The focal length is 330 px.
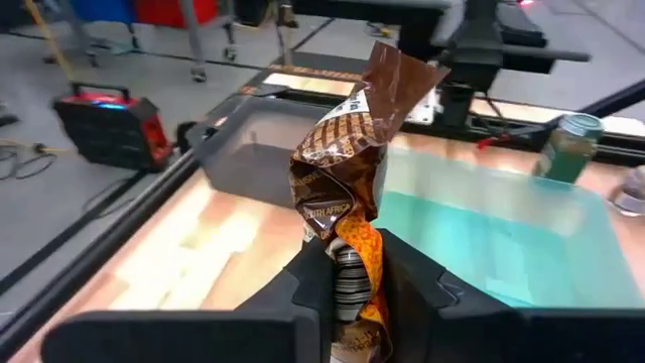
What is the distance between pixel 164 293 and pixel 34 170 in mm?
2151

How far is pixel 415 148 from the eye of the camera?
54.1 centimetres

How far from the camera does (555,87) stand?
96.86 inches

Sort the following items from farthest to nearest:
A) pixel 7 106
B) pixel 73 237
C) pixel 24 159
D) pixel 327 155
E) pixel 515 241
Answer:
pixel 7 106 → pixel 24 159 → pixel 73 237 → pixel 515 241 → pixel 327 155

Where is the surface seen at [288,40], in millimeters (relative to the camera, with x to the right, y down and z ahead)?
(-118, -463, 1049)

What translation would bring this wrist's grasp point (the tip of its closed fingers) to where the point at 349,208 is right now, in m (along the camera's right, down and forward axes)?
(-0.003, -0.012, -0.015)

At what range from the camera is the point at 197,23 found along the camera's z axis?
8.604 ft

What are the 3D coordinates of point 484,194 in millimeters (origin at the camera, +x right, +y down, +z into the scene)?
(211, 13, 432)

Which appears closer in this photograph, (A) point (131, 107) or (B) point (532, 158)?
(B) point (532, 158)

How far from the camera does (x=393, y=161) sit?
46.9 centimetres

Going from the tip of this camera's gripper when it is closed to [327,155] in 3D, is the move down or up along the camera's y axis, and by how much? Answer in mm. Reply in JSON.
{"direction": "up", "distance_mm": 27}

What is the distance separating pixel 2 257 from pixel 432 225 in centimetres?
184.0

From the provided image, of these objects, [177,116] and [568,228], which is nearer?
[568,228]

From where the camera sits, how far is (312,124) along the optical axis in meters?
0.497

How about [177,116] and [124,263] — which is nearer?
[124,263]

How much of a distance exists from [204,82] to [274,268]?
9.284 feet

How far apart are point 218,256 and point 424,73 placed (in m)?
0.328

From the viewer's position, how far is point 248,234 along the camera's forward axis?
1.297 feet

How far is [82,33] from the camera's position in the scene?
2.914m

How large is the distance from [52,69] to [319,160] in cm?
399.4

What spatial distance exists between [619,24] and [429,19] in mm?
3902

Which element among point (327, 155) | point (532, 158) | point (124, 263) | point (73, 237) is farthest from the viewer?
point (73, 237)

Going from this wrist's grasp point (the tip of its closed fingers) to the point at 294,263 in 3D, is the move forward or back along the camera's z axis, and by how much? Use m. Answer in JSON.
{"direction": "back", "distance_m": 0.031}

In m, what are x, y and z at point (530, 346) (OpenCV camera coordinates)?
(0.023, 0.018, 0.036)

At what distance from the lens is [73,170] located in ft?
6.105

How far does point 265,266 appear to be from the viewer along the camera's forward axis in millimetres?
359

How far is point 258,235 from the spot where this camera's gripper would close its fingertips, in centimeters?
30.2
